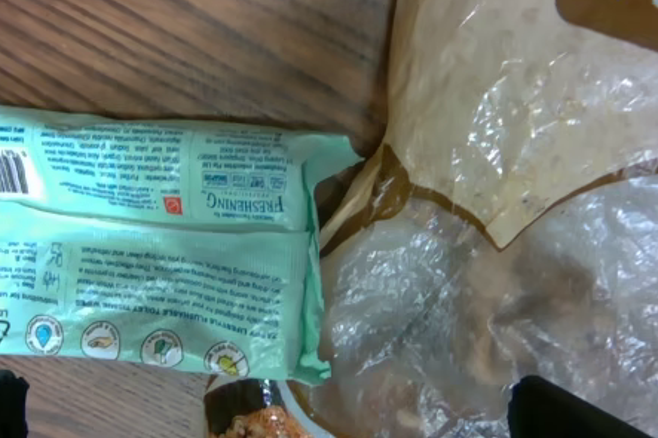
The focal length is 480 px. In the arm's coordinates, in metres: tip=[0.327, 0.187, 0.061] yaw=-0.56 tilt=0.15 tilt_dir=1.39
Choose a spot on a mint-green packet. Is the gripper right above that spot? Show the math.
Mint-green packet: at (137, 223)
Going straight down, the gripper lands at: (287, 314)
Gap right in the picture: about -0.042 m
Gap up in the picture: about 0.022 m
Picture right, in the arm's axes = (cos(yaw), sin(yaw)) = (cos(-0.56), sin(-0.56)) = (0.847, -0.531)
Picture up, in the arm's axes = (-sin(yaw), cos(yaw)) = (0.531, 0.847)
Move = gap right * picture right + gap up * picture up = -0.042 * (0.847, -0.531) + 0.022 * (0.531, 0.847) = (-0.024, 0.041) m
Target = tip + move = (0.327, 0.187) + (-0.024, 0.041) = (0.303, 0.228) m
Distance to move = sqrt((-0.024)^2 + 0.041^2) = 0.048 m
Lined up (within 0.02 m)? 0.048 >= 0.02, so no
